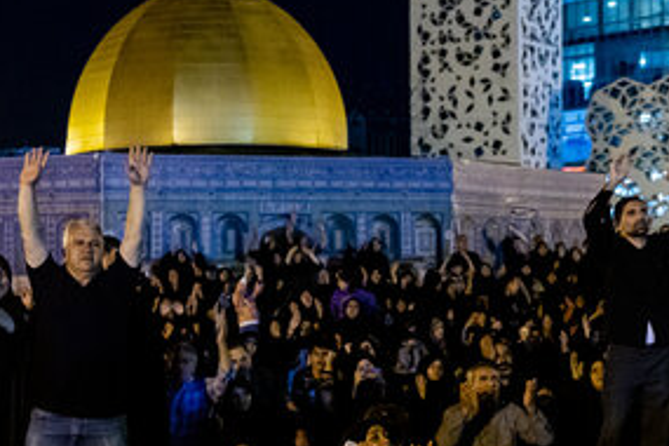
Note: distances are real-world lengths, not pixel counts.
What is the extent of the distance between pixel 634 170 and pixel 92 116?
12.6m

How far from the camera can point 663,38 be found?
2403 inches

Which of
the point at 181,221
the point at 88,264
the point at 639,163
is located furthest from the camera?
the point at 639,163

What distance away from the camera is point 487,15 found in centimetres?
2551

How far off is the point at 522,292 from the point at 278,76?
1307 cm

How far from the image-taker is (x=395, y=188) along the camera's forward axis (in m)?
22.4

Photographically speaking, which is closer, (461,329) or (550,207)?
(461,329)

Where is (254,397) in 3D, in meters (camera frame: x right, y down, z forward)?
(-0.46, 1.00, 7.61)

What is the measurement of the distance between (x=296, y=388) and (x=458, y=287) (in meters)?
5.46

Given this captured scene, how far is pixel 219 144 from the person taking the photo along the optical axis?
24546 mm

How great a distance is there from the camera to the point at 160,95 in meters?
24.9

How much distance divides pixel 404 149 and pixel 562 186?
28429 mm

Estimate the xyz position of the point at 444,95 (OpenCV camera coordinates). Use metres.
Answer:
(2.10, -2.45, 26.04)

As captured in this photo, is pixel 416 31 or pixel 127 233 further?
pixel 416 31

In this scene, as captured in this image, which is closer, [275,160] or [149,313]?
[149,313]

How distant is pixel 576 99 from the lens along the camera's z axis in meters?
62.1

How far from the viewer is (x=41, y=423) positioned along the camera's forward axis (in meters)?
4.91

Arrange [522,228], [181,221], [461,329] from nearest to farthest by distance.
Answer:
1. [461,329]
2. [181,221]
3. [522,228]

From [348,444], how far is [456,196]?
17.4 meters

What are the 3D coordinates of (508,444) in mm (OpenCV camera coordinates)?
(835, 1074, 6532)

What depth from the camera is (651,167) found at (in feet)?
101

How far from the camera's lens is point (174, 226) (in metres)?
20.8

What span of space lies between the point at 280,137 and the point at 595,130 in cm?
915
